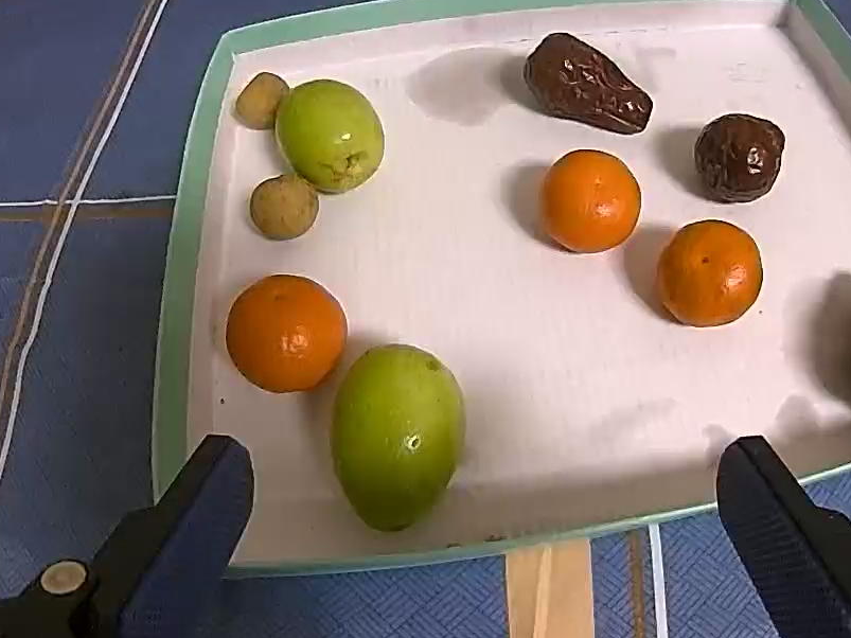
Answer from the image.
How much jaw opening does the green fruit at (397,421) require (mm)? 36
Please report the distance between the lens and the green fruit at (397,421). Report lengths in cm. 16
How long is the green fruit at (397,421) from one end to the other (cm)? 5
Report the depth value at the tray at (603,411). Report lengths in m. 0.20
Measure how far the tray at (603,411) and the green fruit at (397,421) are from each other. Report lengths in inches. 3
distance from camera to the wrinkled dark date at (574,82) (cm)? 24
